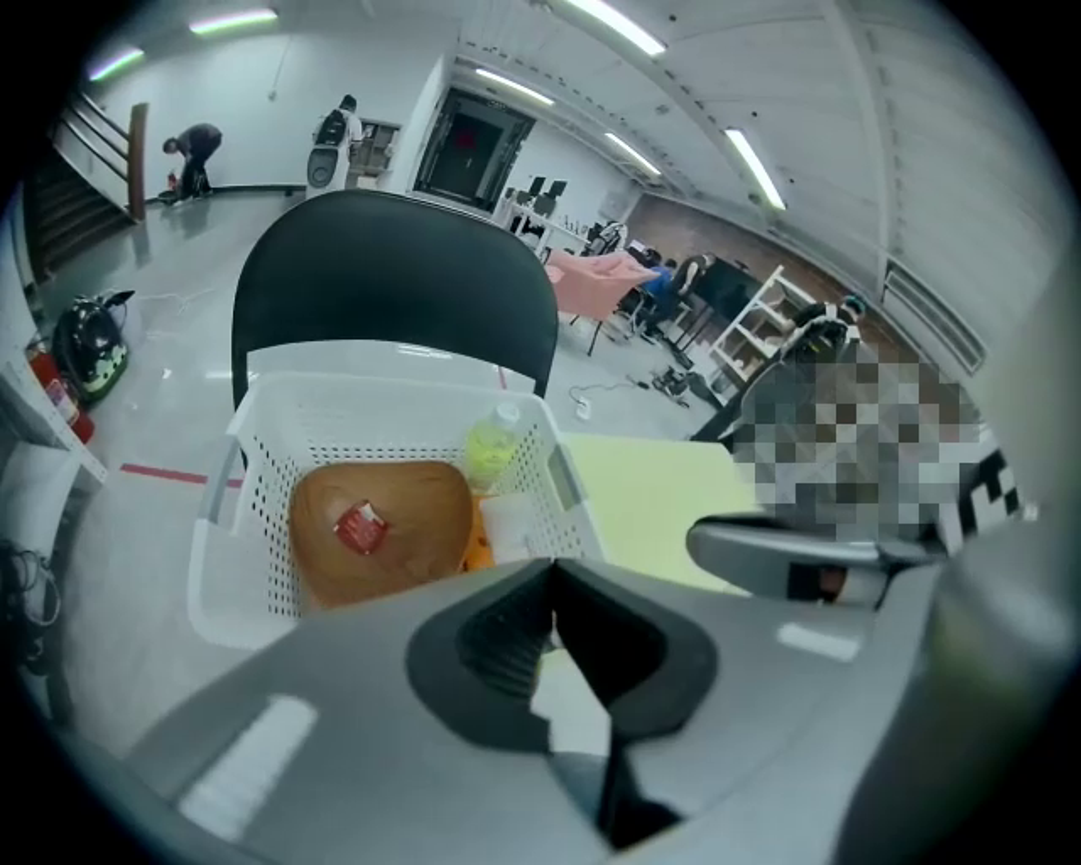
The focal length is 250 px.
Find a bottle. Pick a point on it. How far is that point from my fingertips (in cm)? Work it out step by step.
Where the fingertips would meet: pixel (566, 550), depth ≈ 11.0 cm
Bottle: pixel (494, 436), depth ≈ 29.4 cm
Ahead = object depth − fingertip depth = 29.4 − 11.0 = 18.4 cm
Right of the fingertips ≈ -7.2 cm
Down from the fingertips ≈ -4.9 cm
Total distance = √(ahead² + right² + down²) = √(18.4² + (-7.2)² + (-4.9)²) = 20.4 cm
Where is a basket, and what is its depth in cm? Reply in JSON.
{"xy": [331, 406], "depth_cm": 24.0}
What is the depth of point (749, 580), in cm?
9.8
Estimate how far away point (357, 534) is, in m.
0.29
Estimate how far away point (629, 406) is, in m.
1.86
